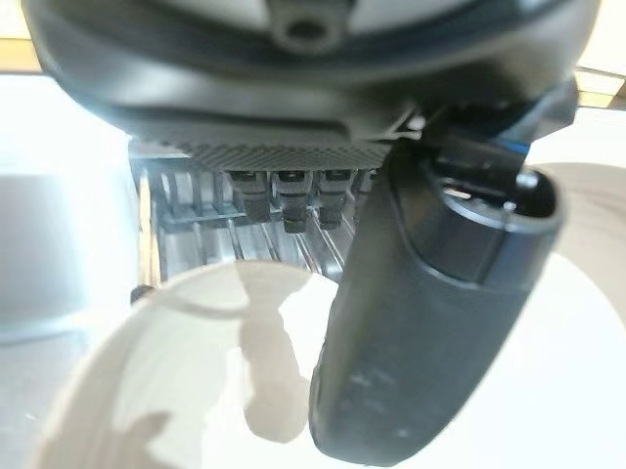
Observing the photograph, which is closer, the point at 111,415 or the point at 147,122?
the point at 147,122

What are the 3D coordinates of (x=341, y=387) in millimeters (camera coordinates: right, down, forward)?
(4, 33, 71)

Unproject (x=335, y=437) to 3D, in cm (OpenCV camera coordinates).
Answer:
(0.2, 5.0, 7.9)

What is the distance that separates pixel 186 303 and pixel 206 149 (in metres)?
0.08

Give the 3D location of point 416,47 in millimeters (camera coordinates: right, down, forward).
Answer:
(14, -30, 45)

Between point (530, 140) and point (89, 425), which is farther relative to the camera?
point (89, 425)

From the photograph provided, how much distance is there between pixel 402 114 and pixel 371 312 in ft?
0.13

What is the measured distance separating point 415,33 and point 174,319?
0.12 metres

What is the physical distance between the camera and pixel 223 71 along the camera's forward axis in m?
0.05

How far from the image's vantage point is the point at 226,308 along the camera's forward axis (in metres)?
0.14

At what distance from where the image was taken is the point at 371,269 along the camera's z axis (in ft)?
0.20

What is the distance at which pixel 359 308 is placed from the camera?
0.06 meters

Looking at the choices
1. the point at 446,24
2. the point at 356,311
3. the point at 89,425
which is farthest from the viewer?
the point at 89,425

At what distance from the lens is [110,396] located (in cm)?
9.9

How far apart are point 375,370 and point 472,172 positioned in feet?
0.15

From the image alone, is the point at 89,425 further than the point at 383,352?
Yes

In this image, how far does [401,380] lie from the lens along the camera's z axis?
63 millimetres

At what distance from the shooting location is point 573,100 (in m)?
0.05

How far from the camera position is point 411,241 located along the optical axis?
0.173ft

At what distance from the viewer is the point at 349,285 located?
0.07m

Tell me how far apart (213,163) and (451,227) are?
0.06m

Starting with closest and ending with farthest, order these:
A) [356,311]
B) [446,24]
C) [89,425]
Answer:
1. [446,24]
2. [356,311]
3. [89,425]

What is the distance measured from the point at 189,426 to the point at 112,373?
0.04 meters
